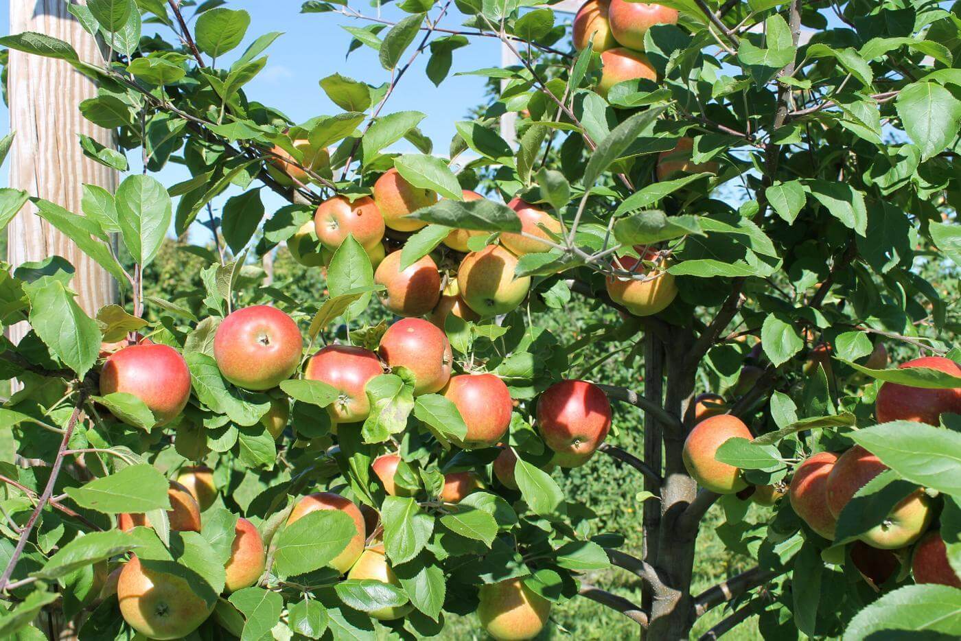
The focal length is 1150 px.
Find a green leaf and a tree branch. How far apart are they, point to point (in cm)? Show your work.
Green leaf: pixel (471, 215), depth ≈ 84.6 cm
Tree branch: pixel (614, 604), depth ≈ 139.3 cm
Difference across the image ≈ 45.4 cm
Depth difference = 139.3 - 84.6 = 54.7 cm
Total distance = sqrt(difference across the image^2 + depth difference^2) = sqrt(45.4^2 + 54.7^2) = 71.1 cm
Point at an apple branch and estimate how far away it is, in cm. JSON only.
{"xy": [732, 588], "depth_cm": 136.5}
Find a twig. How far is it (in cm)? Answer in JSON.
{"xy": [631, 461], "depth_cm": 138.1}
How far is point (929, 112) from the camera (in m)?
0.989
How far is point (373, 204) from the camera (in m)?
1.144
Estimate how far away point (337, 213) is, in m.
1.132
